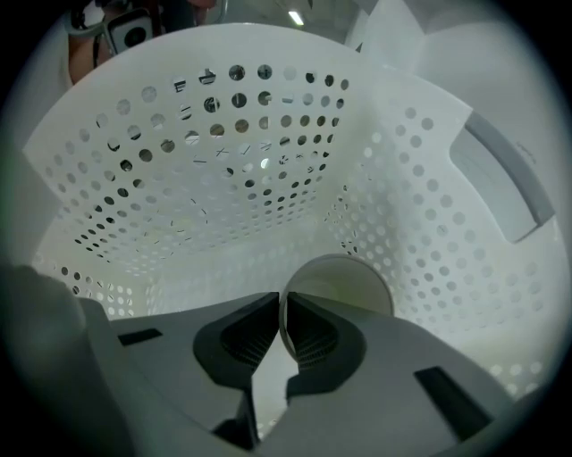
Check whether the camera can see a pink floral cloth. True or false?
False
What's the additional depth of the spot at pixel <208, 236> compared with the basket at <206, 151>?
0.067 m
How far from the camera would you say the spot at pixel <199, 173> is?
0.083 m
